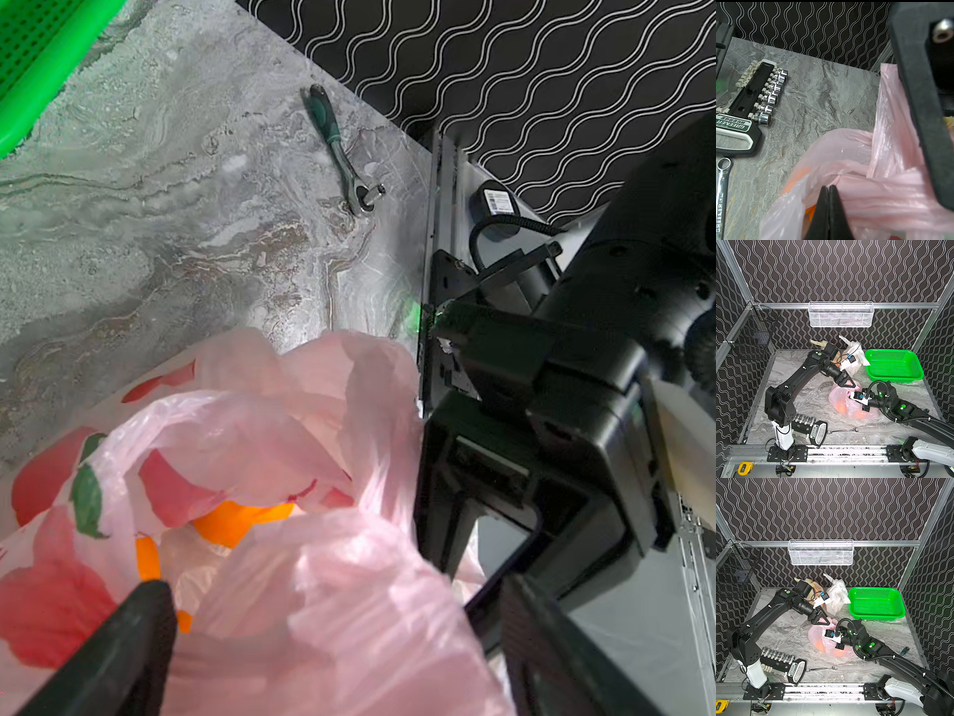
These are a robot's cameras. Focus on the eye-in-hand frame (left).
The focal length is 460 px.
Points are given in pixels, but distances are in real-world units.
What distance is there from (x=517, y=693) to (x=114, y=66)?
0.49m

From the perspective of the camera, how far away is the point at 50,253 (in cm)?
31.6

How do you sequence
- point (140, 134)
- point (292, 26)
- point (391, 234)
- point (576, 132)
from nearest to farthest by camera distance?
point (140, 134) → point (391, 234) → point (292, 26) → point (576, 132)

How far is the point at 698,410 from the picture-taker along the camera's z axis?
0.450ft

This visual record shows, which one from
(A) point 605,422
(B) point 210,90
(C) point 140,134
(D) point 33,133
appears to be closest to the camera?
(A) point 605,422

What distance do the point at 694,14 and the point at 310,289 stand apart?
50.3 cm

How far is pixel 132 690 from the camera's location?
3.11 inches

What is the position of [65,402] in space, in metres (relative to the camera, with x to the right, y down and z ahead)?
(-0.192, 0.027, 0.295)

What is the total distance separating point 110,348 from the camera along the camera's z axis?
0.32 meters

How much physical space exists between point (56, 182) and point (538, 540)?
0.38 meters

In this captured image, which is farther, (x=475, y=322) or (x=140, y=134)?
(x=140, y=134)

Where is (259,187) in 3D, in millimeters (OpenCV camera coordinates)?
(-97, -155, 439)

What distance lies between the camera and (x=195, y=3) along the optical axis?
463mm

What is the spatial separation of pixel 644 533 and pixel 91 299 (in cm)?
34.3

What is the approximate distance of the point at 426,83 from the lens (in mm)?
608

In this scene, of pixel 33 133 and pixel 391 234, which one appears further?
pixel 391 234

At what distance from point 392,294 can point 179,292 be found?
229 millimetres

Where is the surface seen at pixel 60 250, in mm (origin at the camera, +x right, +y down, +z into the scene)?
(-213, -72, 320)

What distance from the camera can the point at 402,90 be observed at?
62.1 centimetres

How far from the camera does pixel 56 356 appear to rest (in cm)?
29.9

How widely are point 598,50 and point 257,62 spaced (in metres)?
0.40

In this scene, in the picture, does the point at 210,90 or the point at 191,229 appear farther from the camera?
the point at 210,90

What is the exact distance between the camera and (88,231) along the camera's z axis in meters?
0.34
